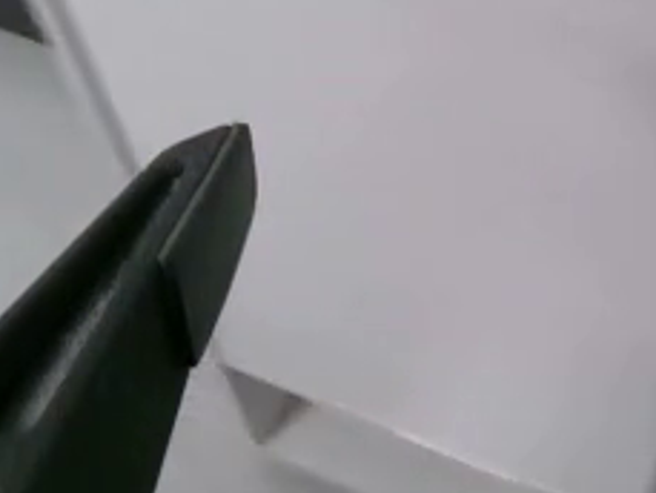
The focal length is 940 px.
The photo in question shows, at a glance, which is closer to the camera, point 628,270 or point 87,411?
point 87,411

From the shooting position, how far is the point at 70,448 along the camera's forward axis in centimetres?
8.5

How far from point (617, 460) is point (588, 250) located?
0.159 meters

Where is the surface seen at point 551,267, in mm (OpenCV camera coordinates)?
(82, 8, 338)

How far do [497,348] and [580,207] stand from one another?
0.117 meters

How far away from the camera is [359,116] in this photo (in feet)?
1.075

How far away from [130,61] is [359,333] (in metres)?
0.167

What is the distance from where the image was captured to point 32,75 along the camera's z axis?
0.932 meters

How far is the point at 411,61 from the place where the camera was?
0.292 m

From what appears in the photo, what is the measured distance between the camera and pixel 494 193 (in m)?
0.321

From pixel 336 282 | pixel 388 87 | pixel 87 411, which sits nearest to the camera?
pixel 87 411

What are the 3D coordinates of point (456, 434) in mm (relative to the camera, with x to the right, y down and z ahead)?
(69, 100, 498)

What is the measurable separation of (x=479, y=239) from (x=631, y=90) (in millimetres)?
106

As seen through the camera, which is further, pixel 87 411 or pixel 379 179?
pixel 379 179

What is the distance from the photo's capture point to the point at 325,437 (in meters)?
0.679

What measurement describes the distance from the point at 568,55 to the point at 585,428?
0.730 feet

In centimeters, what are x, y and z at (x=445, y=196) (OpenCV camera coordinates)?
(4.3, -1.8, 33.7)

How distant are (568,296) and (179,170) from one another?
25.8cm

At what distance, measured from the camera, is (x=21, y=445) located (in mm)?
82

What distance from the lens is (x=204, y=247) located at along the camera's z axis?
0.364 ft

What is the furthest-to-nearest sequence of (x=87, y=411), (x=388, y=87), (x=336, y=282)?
1. (x=336, y=282)
2. (x=388, y=87)
3. (x=87, y=411)

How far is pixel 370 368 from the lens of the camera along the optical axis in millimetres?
484
